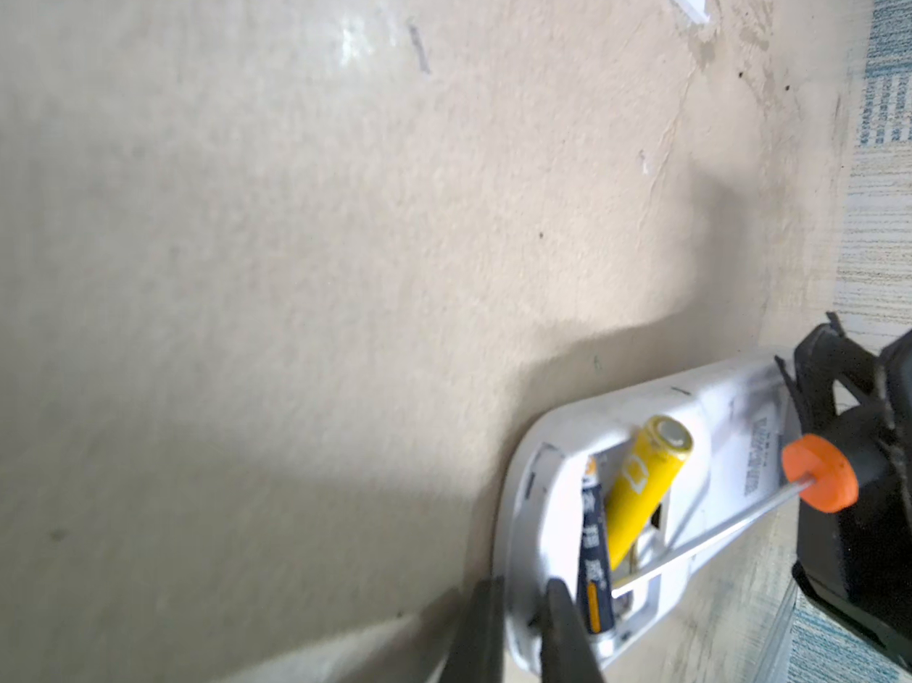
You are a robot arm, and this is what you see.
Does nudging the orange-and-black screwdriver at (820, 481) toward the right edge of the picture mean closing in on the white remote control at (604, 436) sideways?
no
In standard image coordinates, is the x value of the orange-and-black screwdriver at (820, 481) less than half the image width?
no
